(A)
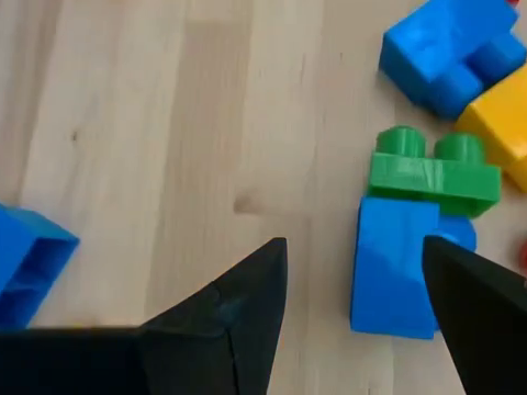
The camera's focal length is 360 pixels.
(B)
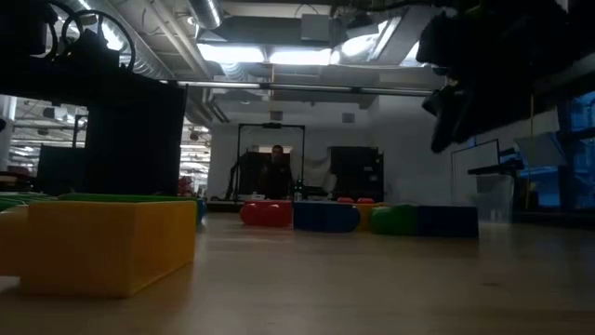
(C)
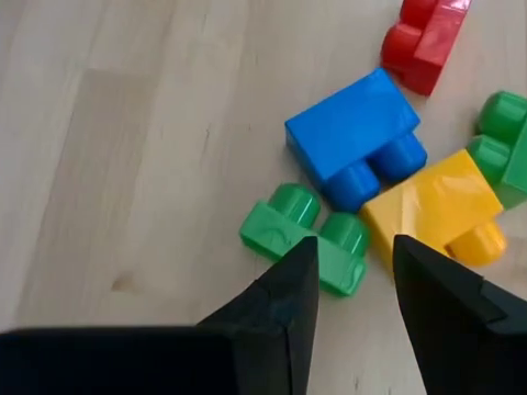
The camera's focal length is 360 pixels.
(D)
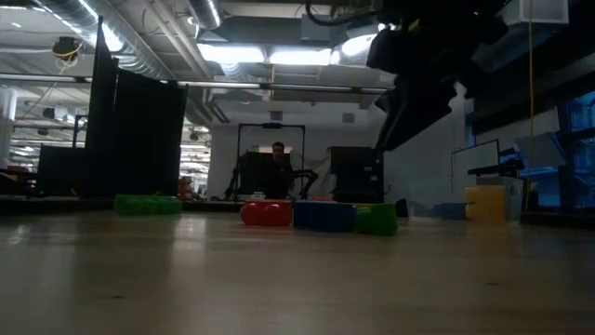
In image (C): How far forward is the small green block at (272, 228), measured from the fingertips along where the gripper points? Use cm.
6.2cm
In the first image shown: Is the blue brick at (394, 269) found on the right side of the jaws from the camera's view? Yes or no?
yes
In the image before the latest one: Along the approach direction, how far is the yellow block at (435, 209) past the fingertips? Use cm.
7.2cm
